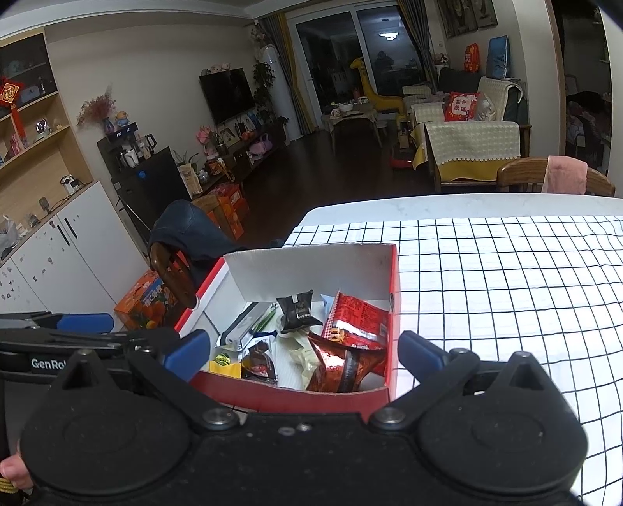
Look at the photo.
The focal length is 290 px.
- relative depth point (386, 120) wrt point (523, 359): 4.00 metres
- relative depth point (268, 69) wrt point (501, 141): 2.31 metres
- relative depth point (100, 212) wrt point (301, 399): 1.30 metres
- point (539, 202) camera range: 0.52 metres
- point (301, 399)–point (523, 359) distance: 0.22 metres
- direct distance point (268, 69)–point (100, 212): 3.71 metres
- 3D dist point (501, 141) to point (386, 120): 2.91 metres
